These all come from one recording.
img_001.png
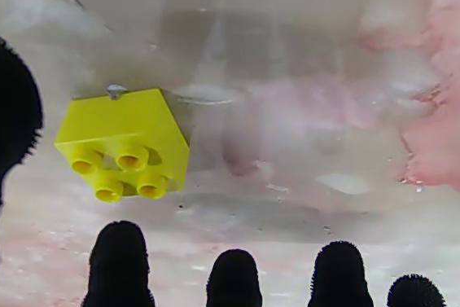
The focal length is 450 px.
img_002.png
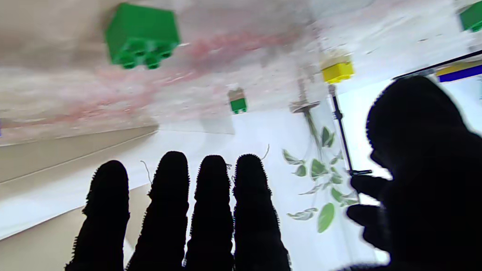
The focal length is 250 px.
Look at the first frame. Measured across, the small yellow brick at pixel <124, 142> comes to 4.6 centimeters.
